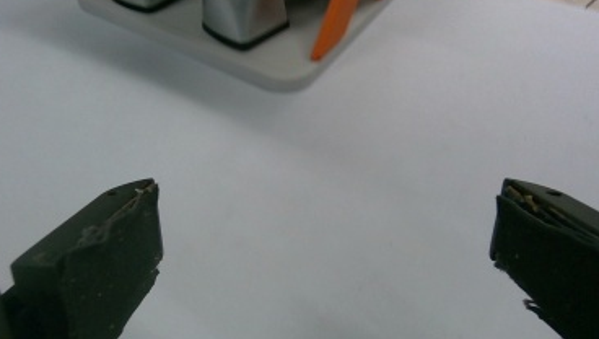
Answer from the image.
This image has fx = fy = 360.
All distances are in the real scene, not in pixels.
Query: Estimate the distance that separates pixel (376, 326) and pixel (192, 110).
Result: 16.8cm
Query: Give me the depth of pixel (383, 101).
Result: 23.9cm
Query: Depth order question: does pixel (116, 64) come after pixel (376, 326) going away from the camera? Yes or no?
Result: yes
